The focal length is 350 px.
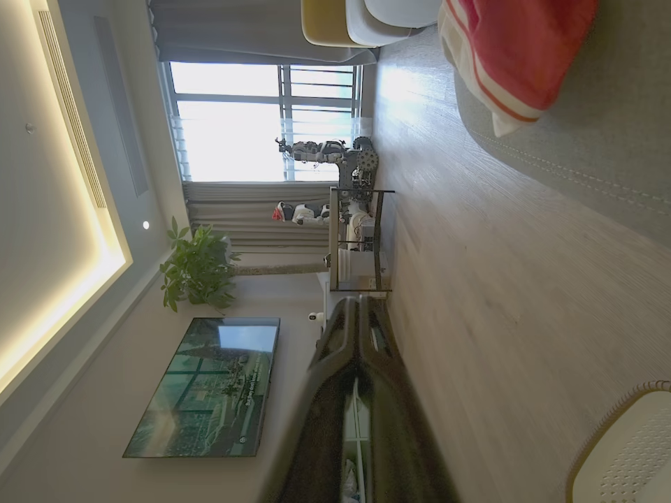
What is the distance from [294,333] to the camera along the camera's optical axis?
283.2cm

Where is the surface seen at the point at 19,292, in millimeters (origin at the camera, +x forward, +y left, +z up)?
(2519, 2239, -290)

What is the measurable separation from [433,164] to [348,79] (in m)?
2.497

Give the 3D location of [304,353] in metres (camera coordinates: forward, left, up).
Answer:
(2.668, 0.237, -0.787)

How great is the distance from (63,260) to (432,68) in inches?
122.75

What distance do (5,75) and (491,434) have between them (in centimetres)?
349.9

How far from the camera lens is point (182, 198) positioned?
12.978 feet

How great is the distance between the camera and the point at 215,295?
10.572 feet

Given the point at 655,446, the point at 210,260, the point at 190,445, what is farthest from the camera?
the point at 210,260

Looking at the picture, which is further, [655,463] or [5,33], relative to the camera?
[5,33]

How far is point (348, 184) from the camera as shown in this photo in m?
3.496

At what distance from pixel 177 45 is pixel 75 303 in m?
2.507

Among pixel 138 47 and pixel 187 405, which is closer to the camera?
pixel 187 405

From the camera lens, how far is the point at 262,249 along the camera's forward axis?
13.412 ft

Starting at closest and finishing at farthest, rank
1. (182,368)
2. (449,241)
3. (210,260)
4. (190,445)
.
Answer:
(449,241)
(190,445)
(182,368)
(210,260)

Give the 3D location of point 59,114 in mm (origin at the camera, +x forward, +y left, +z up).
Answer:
(2836, 2215, 1097)

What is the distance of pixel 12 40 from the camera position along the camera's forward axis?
2.403 metres

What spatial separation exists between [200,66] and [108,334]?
2716mm

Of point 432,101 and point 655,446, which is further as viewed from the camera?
point 432,101

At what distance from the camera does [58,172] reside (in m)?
2.854

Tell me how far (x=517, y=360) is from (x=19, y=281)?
3183 millimetres

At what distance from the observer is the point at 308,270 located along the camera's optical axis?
325.6 cm

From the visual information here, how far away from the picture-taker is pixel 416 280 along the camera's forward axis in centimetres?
187.4
